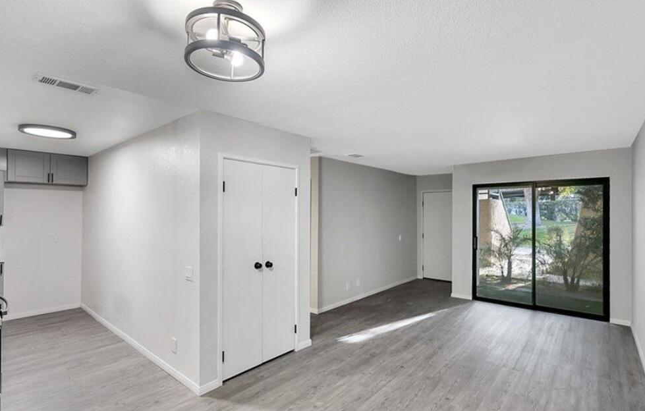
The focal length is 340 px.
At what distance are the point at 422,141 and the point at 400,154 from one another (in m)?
0.86

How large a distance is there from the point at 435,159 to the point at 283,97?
358cm

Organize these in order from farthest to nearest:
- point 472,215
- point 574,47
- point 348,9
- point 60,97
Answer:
point 472,215 → point 60,97 → point 574,47 → point 348,9

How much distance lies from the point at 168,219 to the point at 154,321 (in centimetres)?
109

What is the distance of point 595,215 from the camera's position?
15.6 ft

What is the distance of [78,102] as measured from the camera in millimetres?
2645

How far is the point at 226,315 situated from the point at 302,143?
6.43 feet

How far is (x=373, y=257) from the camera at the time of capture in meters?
6.30

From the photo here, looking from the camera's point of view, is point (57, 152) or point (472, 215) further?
point (472, 215)

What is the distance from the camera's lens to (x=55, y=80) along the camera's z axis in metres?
2.19

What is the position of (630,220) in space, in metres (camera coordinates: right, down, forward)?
(4.00, 0.20, 4.45)

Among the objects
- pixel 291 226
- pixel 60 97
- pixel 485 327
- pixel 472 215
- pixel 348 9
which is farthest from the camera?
pixel 472 215

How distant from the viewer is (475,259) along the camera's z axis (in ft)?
19.1

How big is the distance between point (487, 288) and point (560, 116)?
354cm

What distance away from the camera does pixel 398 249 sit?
7055 mm

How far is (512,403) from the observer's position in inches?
108

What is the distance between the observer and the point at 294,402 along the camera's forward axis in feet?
8.90

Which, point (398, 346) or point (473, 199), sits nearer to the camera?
point (398, 346)

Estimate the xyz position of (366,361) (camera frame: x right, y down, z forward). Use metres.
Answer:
(0.45, 1.59, 3.47)

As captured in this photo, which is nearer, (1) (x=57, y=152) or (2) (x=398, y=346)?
(2) (x=398, y=346)

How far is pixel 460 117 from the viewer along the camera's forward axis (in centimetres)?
306

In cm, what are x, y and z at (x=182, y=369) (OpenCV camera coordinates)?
(-125, 146, 301)

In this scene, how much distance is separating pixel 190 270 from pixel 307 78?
1881mm
